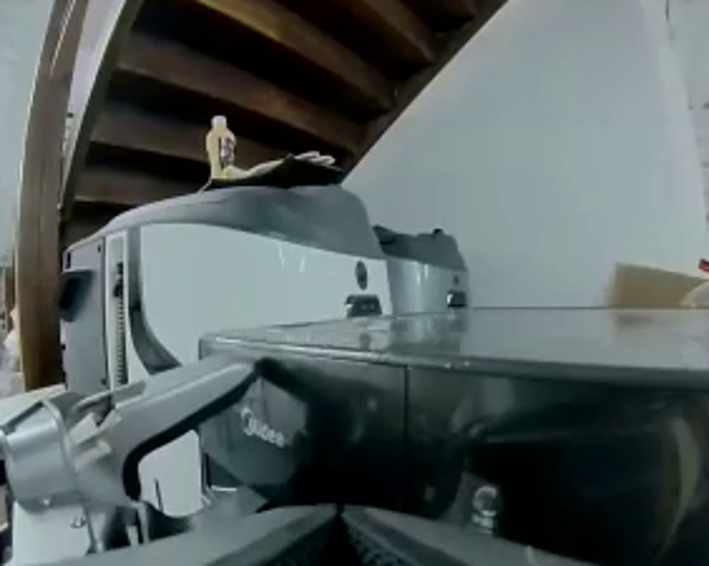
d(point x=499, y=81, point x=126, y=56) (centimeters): 140.8
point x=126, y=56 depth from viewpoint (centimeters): 97.9
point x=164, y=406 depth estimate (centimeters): 17.0
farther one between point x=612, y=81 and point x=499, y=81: point x=499, y=81
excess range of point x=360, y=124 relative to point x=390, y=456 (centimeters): 171.5
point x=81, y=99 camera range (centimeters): 105.0
